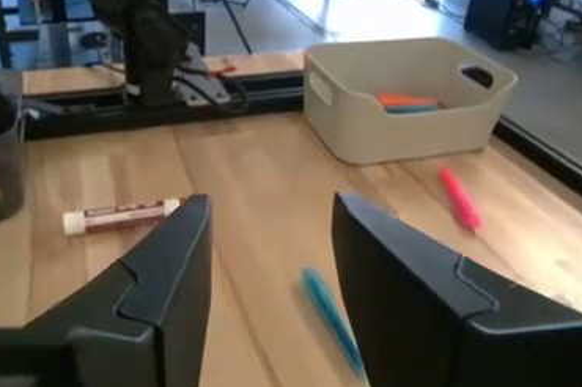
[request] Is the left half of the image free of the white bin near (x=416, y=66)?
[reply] Yes
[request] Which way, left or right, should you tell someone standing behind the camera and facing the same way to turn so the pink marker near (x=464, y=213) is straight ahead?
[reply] Right
